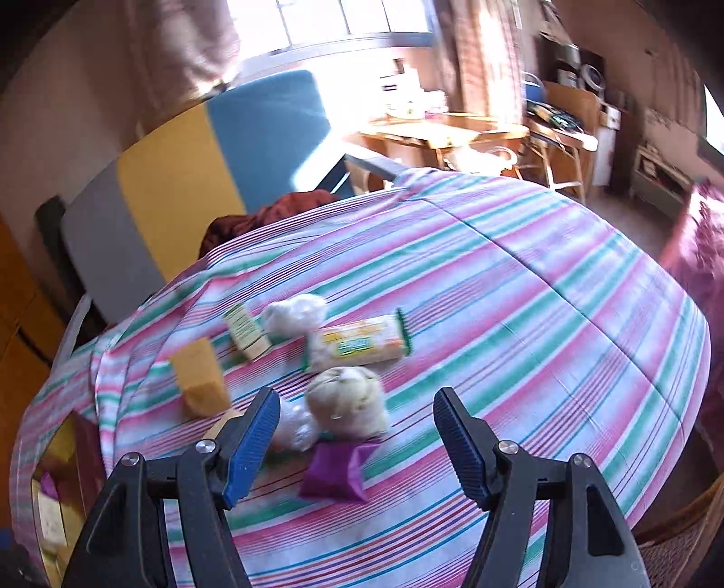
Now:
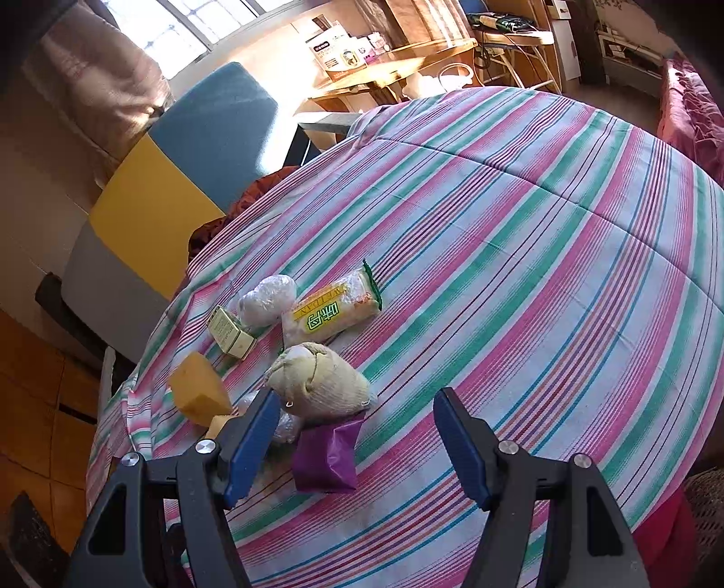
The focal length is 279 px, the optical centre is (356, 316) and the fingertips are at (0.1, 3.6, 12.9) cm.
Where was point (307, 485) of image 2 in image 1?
[316, 492]
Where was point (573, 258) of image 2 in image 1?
[567, 354]
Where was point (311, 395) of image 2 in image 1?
[358, 413]
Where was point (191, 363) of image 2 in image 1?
[202, 348]
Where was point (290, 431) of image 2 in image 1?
[304, 441]
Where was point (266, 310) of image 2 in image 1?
[295, 323]
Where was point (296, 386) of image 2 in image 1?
[347, 402]
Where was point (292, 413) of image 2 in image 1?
[325, 424]
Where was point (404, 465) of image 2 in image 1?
[404, 490]
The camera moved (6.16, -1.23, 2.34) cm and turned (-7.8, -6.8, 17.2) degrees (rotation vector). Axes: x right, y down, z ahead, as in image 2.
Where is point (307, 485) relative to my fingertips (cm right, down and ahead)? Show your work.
In image 1: (316, 492)
Lens distortion: too large to triangulate
Depth by eye: about 16.5 cm
Right of the camera: about -3.4 cm
Down from the camera: about 11.7 cm
From the fingertips = (right, down, depth) - fingertips = (-3.4, 11.7, 16.5) - (0.1, 3.6, 12.9) = (-3.5, 8.1, 3.6) cm
Would closing now pinch that exact spot? no
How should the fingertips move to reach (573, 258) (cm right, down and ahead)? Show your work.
In image 1: (567, 354)
Lens distortion: too large to triangulate
Depth by eye: about 16.7 cm
Right of the camera: about 17.2 cm
Down from the camera: about -4.5 cm
From the fingertips = (right, down, depth) - fingertips = (17.2, -4.5, 16.7) - (0.1, 3.6, 12.9) = (17.1, -8.1, 3.8) cm
Would closing now pinch that exact spot? no
